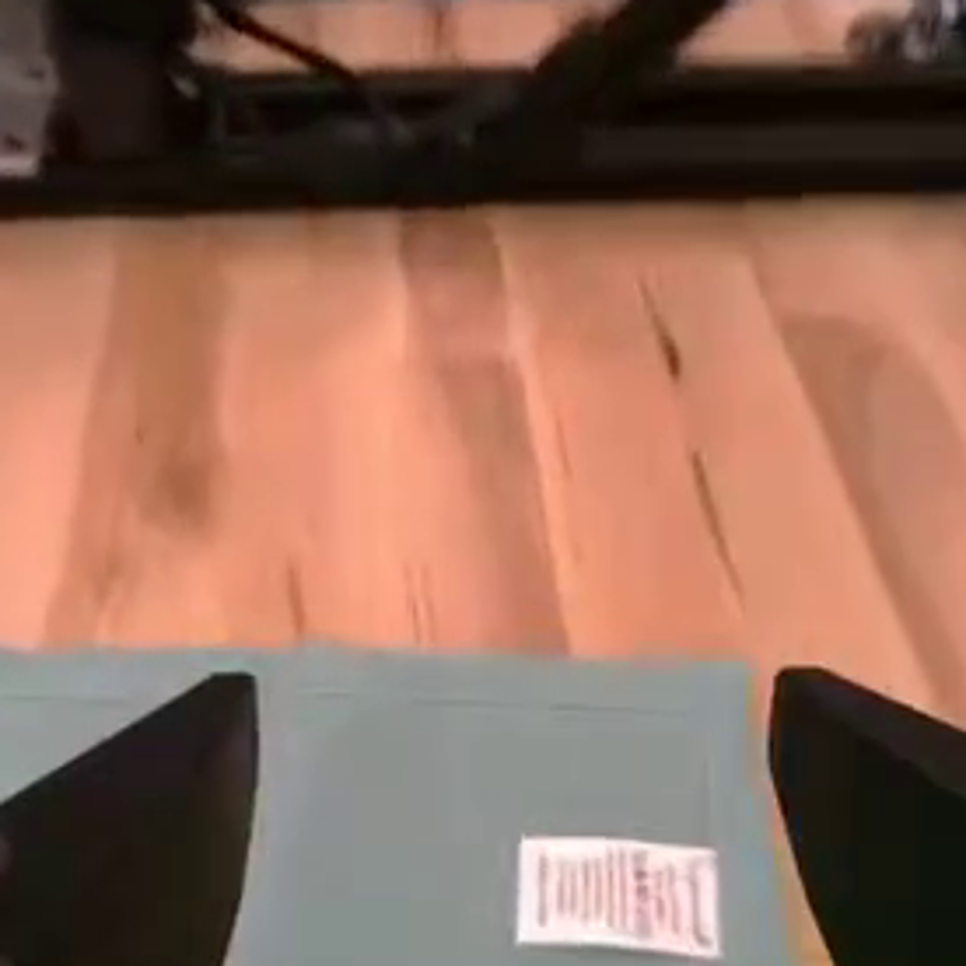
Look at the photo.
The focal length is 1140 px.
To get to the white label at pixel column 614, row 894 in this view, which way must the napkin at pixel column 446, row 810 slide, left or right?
Right
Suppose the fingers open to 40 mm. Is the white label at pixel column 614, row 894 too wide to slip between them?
No
